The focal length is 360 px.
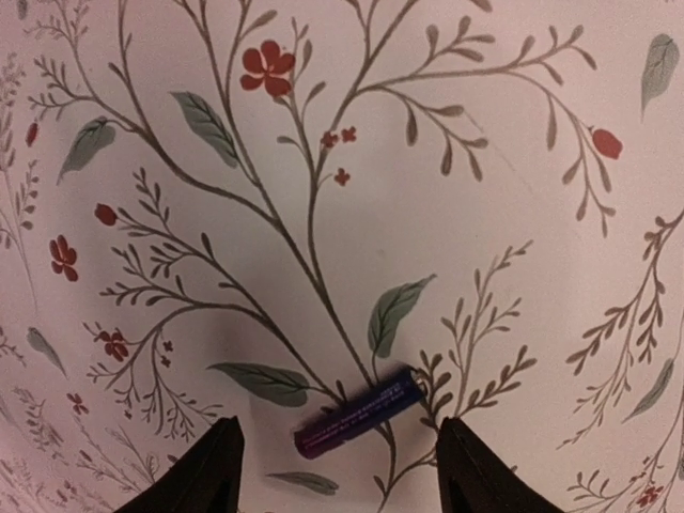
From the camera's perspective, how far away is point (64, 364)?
0.117 metres

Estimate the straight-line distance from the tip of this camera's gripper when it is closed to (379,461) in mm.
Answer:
26

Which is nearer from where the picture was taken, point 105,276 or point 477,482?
point 477,482

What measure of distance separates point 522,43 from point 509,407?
104mm

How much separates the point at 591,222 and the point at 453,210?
0.132 feet

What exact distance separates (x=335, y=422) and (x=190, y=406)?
0.167 feet

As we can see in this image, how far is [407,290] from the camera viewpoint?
0.304 feet

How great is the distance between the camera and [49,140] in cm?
9.5

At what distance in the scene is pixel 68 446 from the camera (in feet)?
0.436

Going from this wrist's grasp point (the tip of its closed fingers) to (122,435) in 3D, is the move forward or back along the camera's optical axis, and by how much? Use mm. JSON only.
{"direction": "forward", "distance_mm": 29}

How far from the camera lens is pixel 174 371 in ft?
0.356

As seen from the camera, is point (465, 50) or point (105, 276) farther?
point (105, 276)

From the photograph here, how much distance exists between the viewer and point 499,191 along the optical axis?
0.084m

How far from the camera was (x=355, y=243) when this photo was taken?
91 mm

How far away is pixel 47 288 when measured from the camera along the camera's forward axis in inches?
4.30

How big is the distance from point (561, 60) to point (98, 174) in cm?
13.7

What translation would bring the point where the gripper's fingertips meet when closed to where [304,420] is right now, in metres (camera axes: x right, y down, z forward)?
(-0.011, 0.001, 0.014)

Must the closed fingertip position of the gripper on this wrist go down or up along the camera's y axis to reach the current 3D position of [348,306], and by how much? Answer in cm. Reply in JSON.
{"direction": "up", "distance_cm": 3.8}

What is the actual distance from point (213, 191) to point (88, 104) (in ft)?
0.183

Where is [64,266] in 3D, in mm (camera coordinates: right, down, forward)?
(-98, 6, 106)

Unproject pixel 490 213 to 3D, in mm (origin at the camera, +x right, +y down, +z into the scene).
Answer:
(38, -9, 86)

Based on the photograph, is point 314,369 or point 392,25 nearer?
point 392,25

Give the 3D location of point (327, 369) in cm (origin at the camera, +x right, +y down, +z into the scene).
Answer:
(-0.3, 3.4, 10.1)

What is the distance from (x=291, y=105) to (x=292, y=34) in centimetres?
1.9

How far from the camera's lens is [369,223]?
0.090m
